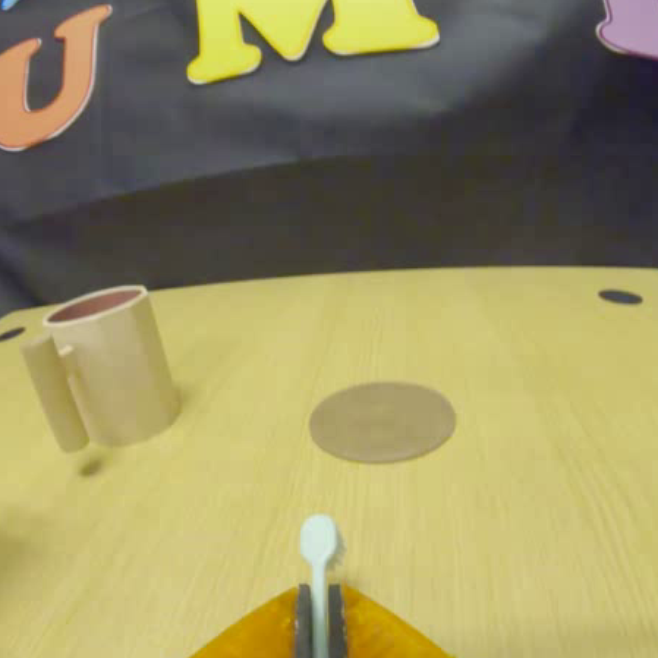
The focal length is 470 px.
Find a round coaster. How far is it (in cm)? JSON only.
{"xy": [386, 419], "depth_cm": 29.5}
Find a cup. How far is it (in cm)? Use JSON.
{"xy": [93, 358], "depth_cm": 26.4}
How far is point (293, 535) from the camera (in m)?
0.213
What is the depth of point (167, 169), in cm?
57.1
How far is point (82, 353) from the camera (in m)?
0.260
